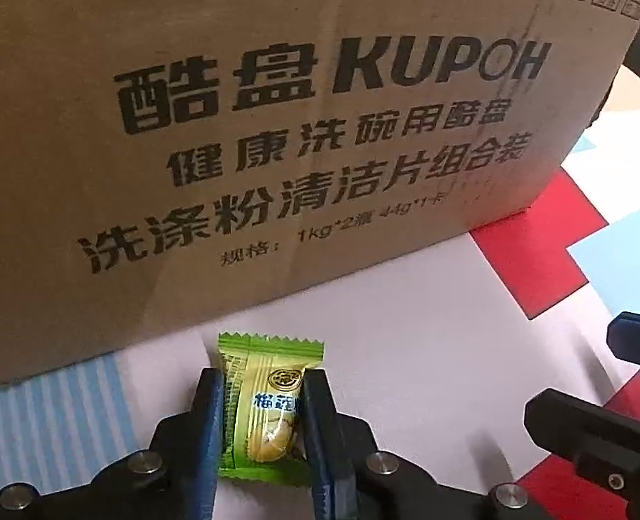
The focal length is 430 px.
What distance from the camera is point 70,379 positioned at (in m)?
0.117

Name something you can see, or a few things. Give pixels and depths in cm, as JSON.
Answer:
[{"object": "small green wrapped snack", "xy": [267, 406], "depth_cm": 11.2}, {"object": "big cardboard box", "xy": [196, 77], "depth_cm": 6.1}]

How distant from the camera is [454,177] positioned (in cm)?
12.5

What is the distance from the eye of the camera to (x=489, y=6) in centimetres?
7.3

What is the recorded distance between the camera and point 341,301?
14.8cm

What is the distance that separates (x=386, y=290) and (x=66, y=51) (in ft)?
0.419

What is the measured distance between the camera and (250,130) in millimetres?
75

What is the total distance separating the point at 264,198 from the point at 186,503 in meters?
0.065

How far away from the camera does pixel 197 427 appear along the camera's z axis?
8.9 centimetres

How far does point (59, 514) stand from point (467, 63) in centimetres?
12.5

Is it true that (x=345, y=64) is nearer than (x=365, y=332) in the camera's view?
Yes

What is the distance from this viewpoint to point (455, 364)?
0.140m

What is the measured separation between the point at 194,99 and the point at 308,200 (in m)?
0.043

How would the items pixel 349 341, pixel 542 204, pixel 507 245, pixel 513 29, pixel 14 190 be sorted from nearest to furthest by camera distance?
pixel 14 190 < pixel 513 29 < pixel 349 341 < pixel 507 245 < pixel 542 204

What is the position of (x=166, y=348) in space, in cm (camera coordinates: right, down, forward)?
(-4.9, 2.8, 12.9)

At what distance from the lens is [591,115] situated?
0.135 metres

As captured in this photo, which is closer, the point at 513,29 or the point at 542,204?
the point at 513,29

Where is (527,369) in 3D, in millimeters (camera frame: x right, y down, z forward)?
(78, 39, 143)
